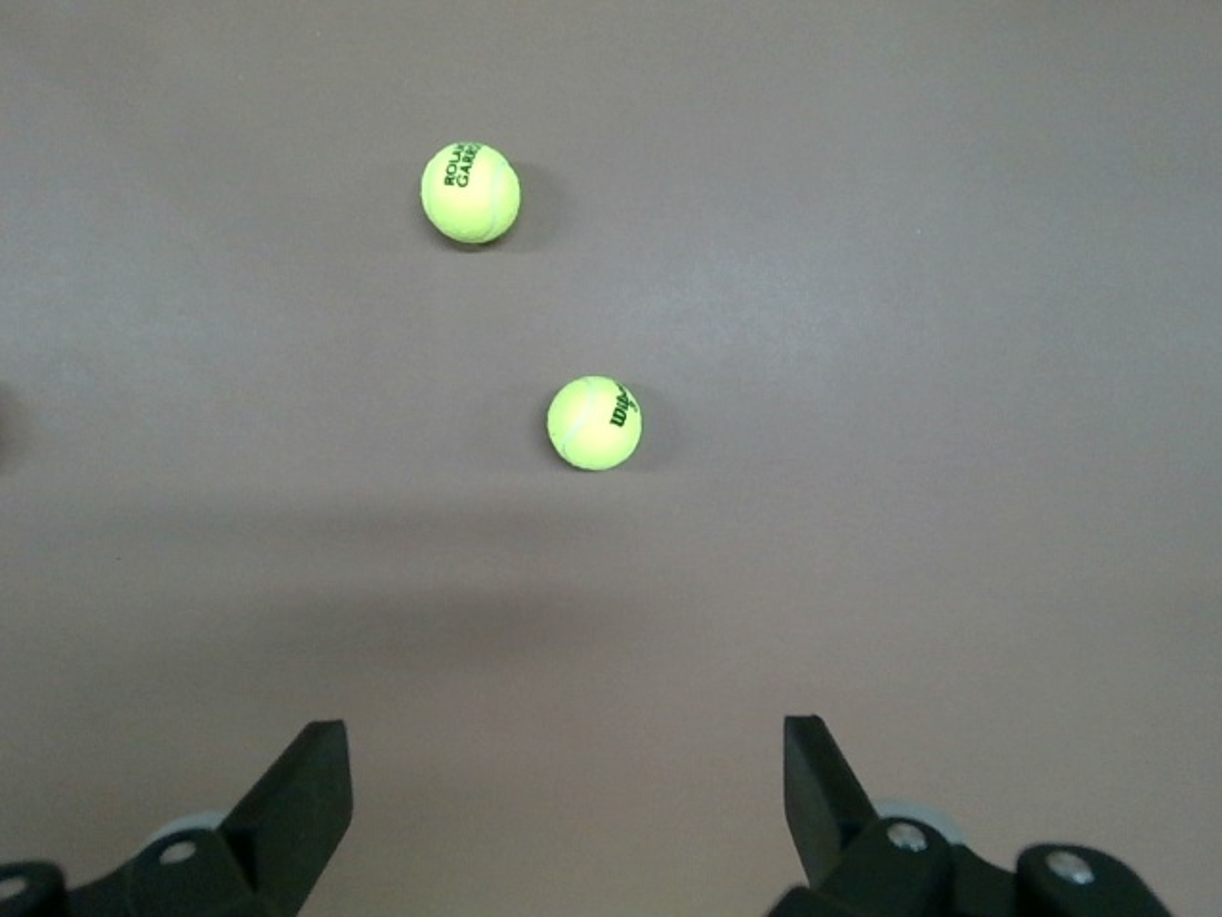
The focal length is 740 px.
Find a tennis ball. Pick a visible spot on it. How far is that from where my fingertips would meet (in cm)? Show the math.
Where the fingertips would meet: at (566, 730), depth: about 16.4 cm
Tennis ball: at (468, 182), depth: about 49.5 cm
Forward = object depth - fingertip depth = 49.5 - 16.4 = 33.1 cm
Right of the fingertips: about -8.8 cm
Down from the fingertips: about -24.7 cm
Straight-line distance = sqrt(forward^2 + right^2 + down^2) = sqrt(33.1^2 + (-8.8)^2 + (-24.7)^2) = 42.2 cm
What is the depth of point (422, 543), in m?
0.58
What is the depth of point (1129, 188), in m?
0.56
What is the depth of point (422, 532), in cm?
58.1
